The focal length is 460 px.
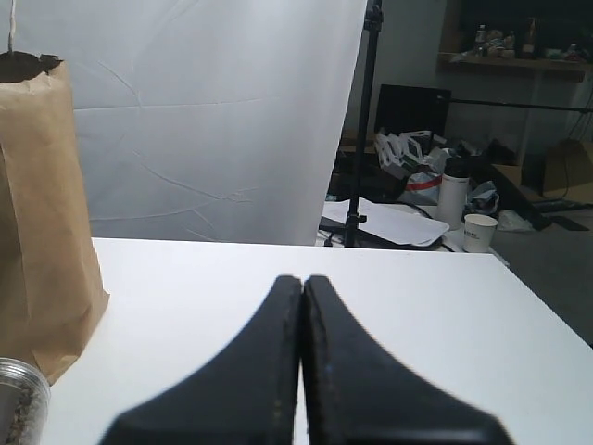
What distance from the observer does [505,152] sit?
3.367 meters

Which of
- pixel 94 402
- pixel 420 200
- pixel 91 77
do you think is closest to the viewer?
pixel 94 402

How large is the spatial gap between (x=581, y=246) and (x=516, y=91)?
4.332ft

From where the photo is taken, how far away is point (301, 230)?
1.052 meters

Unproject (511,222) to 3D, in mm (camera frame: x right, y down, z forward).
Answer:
(1200, 109, 2553)

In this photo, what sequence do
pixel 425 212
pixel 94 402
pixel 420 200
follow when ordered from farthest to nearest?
pixel 420 200
pixel 425 212
pixel 94 402

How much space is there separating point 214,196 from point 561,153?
9.332 ft

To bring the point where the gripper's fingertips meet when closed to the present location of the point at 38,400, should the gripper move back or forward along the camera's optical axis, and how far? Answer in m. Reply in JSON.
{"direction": "forward", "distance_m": 0.203}

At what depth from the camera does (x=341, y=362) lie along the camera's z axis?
75mm

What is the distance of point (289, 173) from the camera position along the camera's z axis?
102.3cm

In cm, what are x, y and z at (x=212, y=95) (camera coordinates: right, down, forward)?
(-17.6, -22.8, 97.0)

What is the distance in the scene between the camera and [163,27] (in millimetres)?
920

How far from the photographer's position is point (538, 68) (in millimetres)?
3221

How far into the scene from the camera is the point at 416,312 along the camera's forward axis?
550mm

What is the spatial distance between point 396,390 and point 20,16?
1057mm

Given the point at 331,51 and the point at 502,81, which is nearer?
the point at 331,51

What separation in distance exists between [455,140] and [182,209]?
2870 millimetres

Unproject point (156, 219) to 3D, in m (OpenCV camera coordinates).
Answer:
(-0.317, 0.036, 1.041)

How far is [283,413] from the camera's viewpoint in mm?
57

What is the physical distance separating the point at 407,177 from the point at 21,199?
318.0cm

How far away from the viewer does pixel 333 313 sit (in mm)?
94

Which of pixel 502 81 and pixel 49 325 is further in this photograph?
pixel 502 81

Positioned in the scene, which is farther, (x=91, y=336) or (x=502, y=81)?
(x=502, y=81)

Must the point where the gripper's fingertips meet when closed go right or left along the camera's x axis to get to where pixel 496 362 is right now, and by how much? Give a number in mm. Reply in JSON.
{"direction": "right", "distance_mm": 203}

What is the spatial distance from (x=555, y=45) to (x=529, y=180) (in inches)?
36.46

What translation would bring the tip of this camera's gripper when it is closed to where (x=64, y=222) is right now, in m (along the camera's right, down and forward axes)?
(-0.190, -0.019, 0.255)

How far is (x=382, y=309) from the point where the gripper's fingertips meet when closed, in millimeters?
453
